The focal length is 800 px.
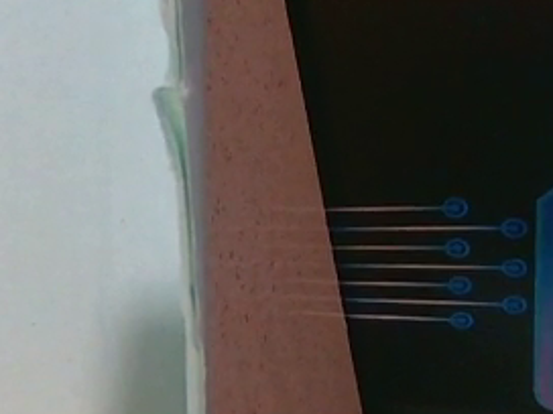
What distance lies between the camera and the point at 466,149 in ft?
1.81

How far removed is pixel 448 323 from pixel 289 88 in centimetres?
26.1

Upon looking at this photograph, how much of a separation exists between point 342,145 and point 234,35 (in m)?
0.18

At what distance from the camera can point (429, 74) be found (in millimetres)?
524

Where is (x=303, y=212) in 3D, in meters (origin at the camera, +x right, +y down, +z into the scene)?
(0.017, 0.004, 0.529)

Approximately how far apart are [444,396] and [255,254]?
0.34m

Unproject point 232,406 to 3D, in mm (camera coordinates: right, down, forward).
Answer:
(-23, 104, 408)

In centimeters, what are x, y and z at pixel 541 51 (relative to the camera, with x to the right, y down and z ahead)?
(15.6, -9.2, 49.8)

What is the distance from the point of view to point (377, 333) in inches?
26.60

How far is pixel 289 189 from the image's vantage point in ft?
1.64

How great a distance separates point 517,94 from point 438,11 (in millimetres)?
74

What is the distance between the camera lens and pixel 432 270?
0.62 m

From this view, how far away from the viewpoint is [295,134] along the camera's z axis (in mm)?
507

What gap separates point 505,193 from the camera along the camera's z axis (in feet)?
1.85

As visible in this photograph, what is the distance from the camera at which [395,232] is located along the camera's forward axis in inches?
23.89

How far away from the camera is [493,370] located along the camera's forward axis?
668 millimetres
